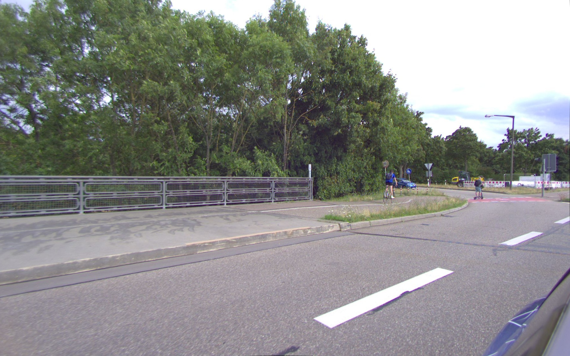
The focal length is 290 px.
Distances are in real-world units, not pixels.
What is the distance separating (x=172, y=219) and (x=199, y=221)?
77cm

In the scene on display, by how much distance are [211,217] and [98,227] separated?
264 cm

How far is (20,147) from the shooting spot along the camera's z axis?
8.67m

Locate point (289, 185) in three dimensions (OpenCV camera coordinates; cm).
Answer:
(43, 54, 1512)

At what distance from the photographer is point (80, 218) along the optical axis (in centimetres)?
726

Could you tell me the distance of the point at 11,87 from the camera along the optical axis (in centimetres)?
950

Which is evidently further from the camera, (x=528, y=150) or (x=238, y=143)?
(x=528, y=150)

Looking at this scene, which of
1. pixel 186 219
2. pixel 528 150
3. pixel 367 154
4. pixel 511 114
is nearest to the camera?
pixel 186 219

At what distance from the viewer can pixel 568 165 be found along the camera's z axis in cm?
7517

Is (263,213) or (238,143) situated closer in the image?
(263,213)

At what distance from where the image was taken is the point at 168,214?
825 cm

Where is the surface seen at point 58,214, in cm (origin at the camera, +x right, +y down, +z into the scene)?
(-571, 100, 757)

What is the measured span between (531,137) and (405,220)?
2637 inches

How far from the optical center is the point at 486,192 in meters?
29.8

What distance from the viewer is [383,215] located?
9.89 metres

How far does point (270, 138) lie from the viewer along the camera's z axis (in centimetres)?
1570

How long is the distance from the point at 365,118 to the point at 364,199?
413 cm

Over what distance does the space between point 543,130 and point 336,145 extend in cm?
6434

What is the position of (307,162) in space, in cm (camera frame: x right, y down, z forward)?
(131, -59, 1449)

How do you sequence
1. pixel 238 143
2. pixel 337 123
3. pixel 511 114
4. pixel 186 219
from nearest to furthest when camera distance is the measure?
pixel 186 219 < pixel 337 123 < pixel 238 143 < pixel 511 114

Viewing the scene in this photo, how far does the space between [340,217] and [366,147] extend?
1297cm

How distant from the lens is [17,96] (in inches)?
321

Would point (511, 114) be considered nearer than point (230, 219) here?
No
